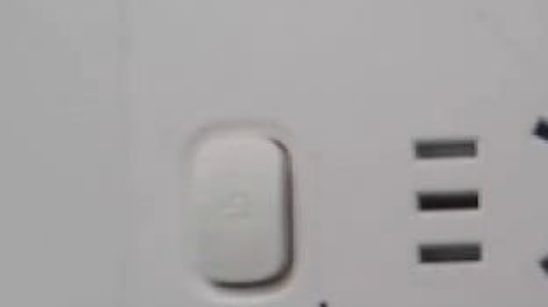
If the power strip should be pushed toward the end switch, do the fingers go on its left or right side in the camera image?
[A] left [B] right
B
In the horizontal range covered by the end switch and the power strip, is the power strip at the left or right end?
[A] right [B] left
A
